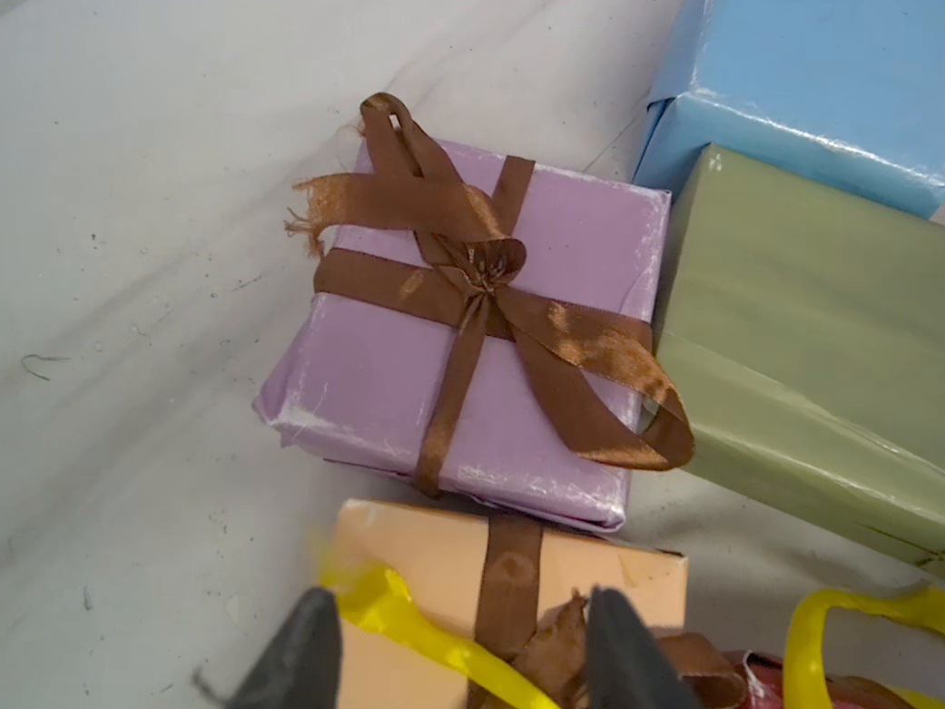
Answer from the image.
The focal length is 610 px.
What distance along the pointing axis separates the jaws from the lilac box at <389, 362>, in inches? 5.2 inches.
Homework: in the wrist camera image, how far above or below the gripper axis is the peach-orange box at <418, 683>, in inches? 4.6 inches down.
quick check: the lilac box at <389, 362> left or right of the tool tip Left.
How far does the arm still need to advance before the fingertips are even with the tied brown bow at <475, 280>, in inches? 6.0 inches.
With a tolerance of 2 inches, is the gripper pointed at the tied brown bow at <475, 280>? Return a boolean. True
need to line the fingers up with the peach-orange box at <418, 683>, which way, left or right? Left.
how far till the fingertips are even with the peach-orange box at <418, 683>
Report lengths in inches. 2.4 inches.
